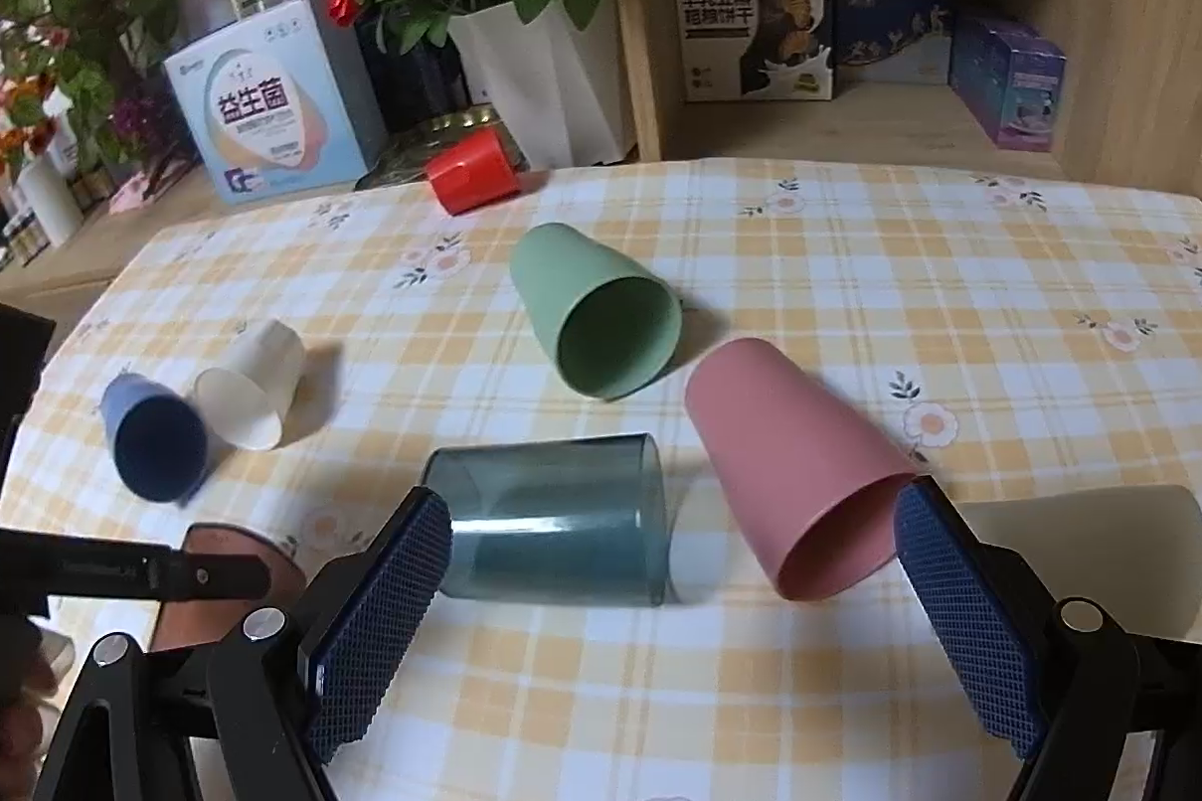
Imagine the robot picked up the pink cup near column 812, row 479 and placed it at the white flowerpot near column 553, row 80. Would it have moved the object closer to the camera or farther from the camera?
Farther
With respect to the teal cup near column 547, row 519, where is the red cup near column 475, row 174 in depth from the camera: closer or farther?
Farther
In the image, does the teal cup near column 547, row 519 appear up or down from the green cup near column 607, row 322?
Down
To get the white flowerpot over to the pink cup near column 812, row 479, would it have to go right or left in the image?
Right
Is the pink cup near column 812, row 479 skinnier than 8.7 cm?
Yes
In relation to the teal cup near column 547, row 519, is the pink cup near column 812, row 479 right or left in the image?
Right
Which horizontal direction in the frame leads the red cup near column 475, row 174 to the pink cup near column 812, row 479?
Right
